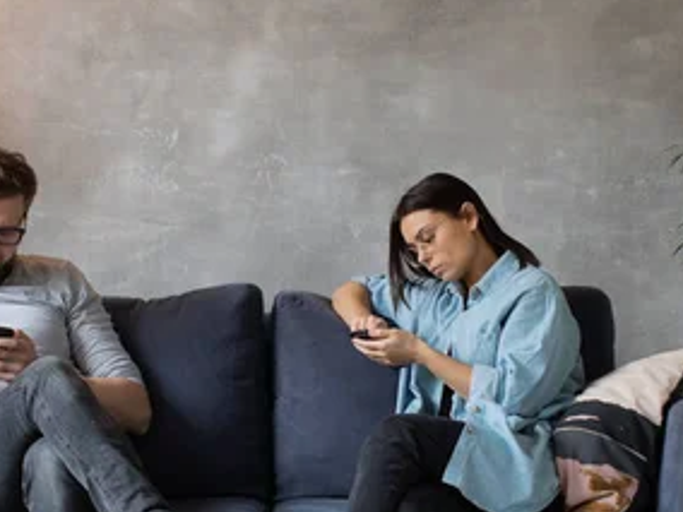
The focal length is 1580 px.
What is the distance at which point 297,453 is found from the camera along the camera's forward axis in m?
3.49

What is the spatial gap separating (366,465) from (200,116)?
131 cm

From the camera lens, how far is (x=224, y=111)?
398cm

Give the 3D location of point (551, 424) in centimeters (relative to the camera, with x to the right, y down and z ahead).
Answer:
(43, 35, 327)

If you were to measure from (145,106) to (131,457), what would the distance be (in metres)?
1.33

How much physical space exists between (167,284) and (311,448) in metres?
0.70

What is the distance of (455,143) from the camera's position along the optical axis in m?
3.99

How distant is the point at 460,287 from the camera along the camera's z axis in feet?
11.3

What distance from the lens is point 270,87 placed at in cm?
398

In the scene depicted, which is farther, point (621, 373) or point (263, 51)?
point (263, 51)

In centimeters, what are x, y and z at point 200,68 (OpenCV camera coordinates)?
(-35, -47, 398)

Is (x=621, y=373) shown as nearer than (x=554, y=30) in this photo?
Yes

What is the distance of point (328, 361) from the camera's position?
11.6 feet

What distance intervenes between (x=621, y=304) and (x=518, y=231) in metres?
0.32

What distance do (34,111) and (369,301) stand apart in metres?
1.04

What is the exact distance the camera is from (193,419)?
3.48 meters

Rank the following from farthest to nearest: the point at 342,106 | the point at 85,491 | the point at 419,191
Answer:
the point at 342,106
the point at 419,191
the point at 85,491

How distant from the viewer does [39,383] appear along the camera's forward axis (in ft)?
9.67

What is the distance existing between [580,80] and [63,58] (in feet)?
4.25

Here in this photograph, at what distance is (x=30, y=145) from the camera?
13.0ft

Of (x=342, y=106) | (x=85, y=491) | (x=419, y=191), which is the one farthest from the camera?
(x=342, y=106)

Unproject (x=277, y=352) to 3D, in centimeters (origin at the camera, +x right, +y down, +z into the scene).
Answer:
(-15, 22, 360)

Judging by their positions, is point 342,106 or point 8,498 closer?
point 8,498
